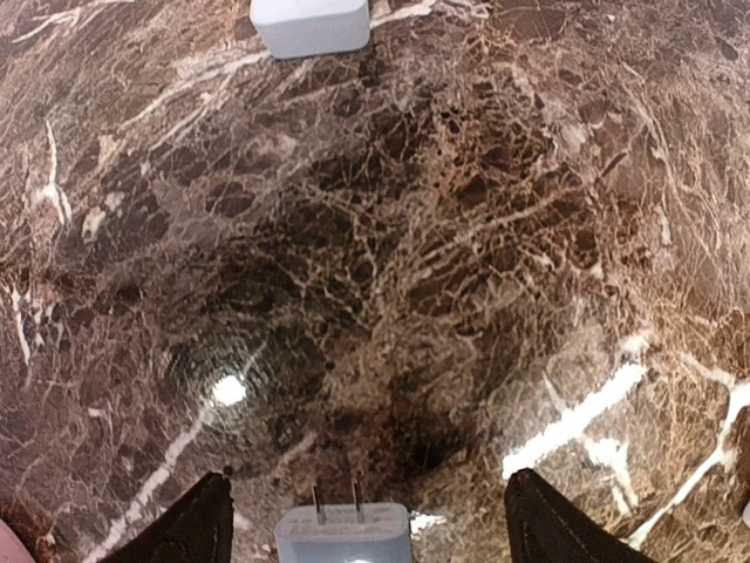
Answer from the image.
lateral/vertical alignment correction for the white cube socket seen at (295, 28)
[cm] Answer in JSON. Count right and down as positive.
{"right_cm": -2.8, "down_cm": -12.1}

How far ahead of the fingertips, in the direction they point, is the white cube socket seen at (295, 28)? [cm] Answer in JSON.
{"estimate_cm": 8.9}

